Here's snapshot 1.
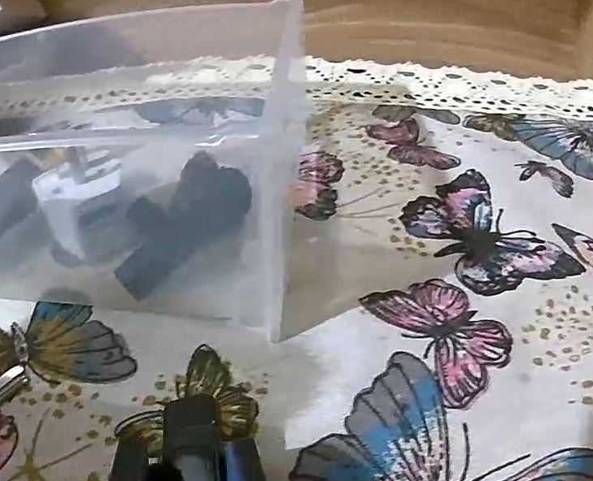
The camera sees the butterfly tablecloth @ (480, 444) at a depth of 13 cm.
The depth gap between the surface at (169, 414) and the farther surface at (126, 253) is 3 cm.
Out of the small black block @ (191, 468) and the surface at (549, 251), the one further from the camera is the surface at (549, 251).
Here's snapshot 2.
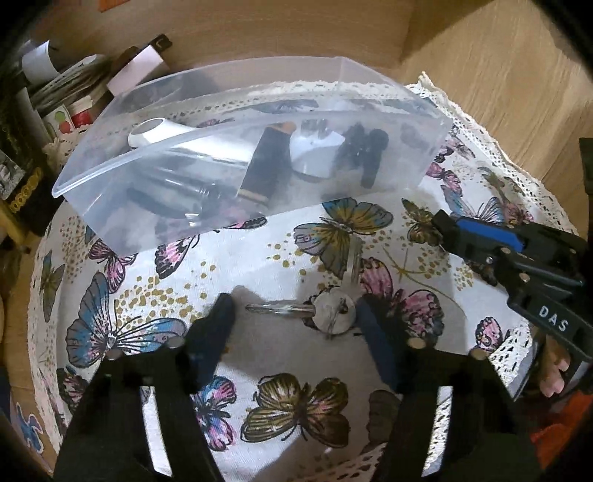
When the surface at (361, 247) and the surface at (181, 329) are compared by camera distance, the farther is the surface at (361, 247).
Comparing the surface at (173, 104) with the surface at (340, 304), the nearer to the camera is the surface at (340, 304).
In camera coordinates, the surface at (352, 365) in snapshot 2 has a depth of 11 cm.
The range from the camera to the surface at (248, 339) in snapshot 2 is 11 cm.
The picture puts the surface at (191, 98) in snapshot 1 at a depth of 32 cm.
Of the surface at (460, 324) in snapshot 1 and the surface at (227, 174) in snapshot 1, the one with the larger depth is the surface at (460, 324) in snapshot 1.
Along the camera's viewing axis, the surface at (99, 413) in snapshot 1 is 14 cm out.
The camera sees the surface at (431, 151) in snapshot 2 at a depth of 15 cm.
